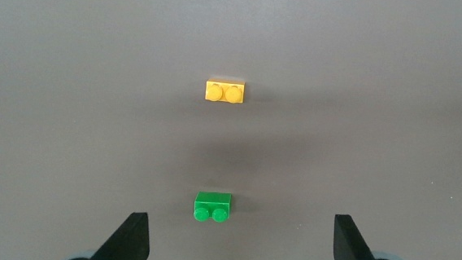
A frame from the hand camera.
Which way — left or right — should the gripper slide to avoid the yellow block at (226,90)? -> Right
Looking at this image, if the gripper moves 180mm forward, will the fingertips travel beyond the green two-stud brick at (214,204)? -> No
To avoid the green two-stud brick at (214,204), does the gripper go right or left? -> Right
